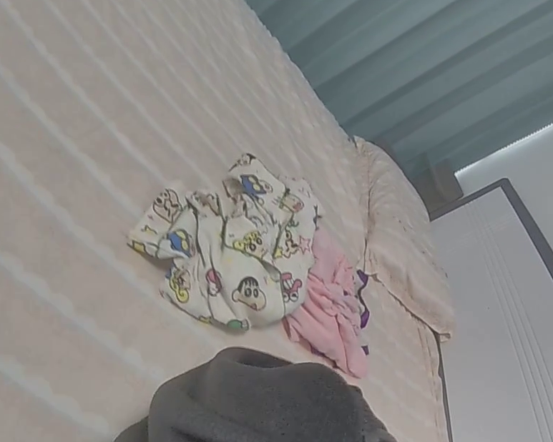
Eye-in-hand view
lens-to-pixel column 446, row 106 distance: 156.5 cm
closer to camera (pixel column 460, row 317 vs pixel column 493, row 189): pixel column 460, row 317
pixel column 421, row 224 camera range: 128.0 cm
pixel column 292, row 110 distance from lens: 103.9 cm
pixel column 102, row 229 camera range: 40.5 cm
